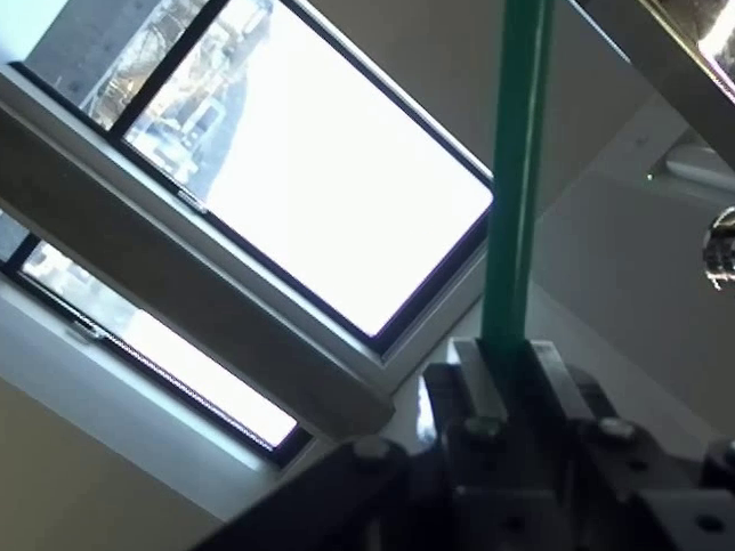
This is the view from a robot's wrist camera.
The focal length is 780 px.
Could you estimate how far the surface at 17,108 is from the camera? 301.9 cm from the camera.
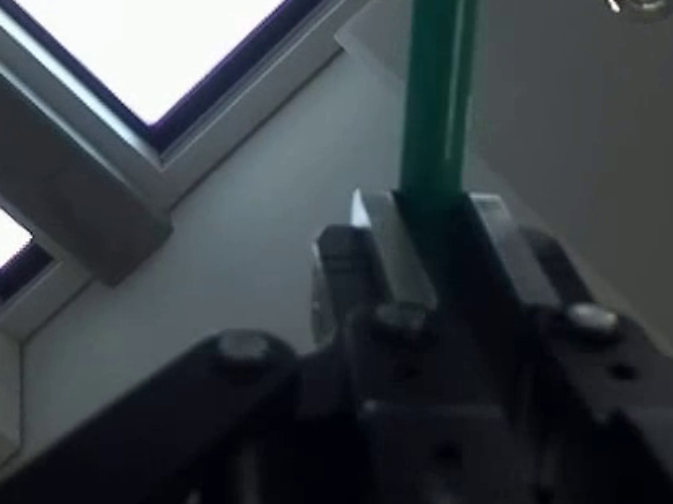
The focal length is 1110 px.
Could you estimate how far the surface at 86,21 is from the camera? 352.7 cm from the camera.
